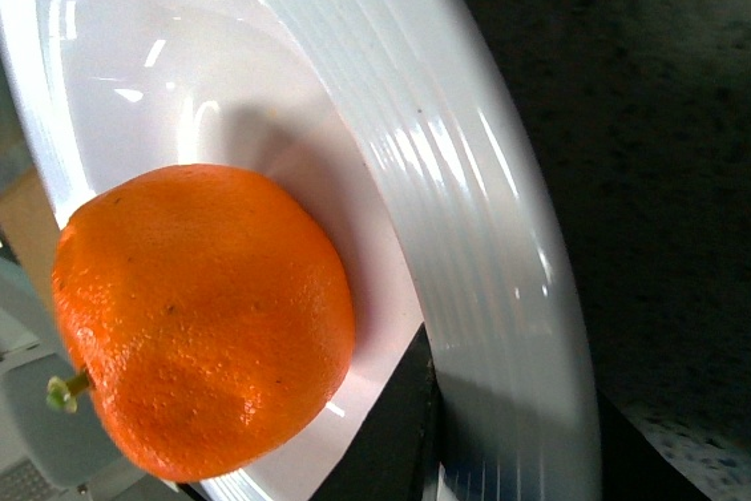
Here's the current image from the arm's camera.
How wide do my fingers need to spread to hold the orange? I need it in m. 0.066
